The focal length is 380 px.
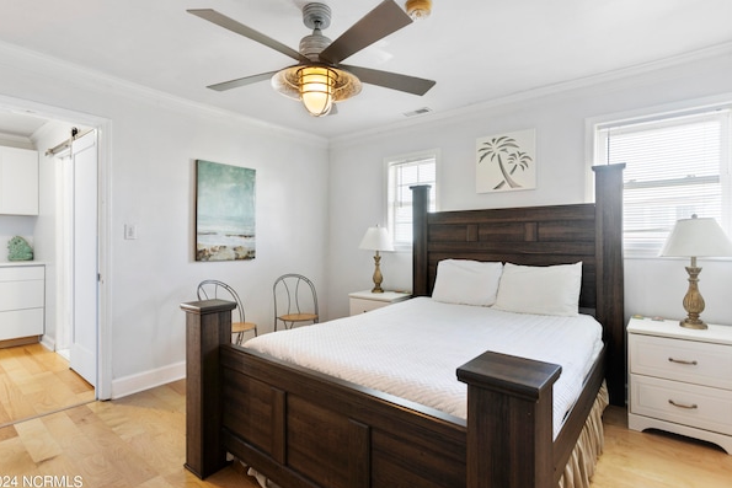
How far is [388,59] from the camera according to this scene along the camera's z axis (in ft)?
8.51

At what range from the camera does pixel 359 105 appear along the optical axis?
3.57 m

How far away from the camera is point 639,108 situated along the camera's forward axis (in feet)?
9.25

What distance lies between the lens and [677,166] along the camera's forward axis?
2.72 metres

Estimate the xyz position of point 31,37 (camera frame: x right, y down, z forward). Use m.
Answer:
(-2.08, -1.28, 2.35)

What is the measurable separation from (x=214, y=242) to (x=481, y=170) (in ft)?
8.69

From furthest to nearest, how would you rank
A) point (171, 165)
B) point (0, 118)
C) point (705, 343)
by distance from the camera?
point (0, 118)
point (171, 165)
point (705, 343)

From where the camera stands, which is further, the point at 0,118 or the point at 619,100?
the point at 0,118

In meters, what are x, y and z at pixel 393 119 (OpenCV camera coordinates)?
(0.29, -1.33, 4.01)

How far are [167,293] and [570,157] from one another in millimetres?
3632

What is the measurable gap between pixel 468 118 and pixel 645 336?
92.2 inches

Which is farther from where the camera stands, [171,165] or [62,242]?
[62,242]

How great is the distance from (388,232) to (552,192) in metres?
1.65

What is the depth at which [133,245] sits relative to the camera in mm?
3107

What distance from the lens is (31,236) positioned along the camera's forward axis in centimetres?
484

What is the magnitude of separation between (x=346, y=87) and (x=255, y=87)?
1.49 m

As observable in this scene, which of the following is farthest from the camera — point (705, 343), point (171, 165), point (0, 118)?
point (0, 118)

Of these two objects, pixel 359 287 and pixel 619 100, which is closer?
pixel 619 100

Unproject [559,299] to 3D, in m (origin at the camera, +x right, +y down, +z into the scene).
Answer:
(1.41, 0.40, 2.74)

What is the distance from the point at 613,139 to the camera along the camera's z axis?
117 inches

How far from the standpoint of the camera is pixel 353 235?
15.1 ft

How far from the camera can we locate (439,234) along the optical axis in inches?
148

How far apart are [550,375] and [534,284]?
79.3 inches
